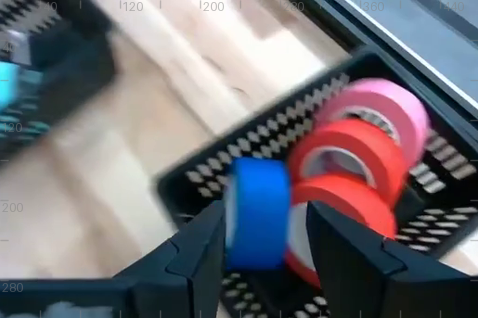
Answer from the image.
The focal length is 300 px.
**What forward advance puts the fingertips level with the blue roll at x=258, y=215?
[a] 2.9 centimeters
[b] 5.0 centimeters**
[a] 2.9 centimeters

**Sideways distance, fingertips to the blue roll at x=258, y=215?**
0.4 centimeters left

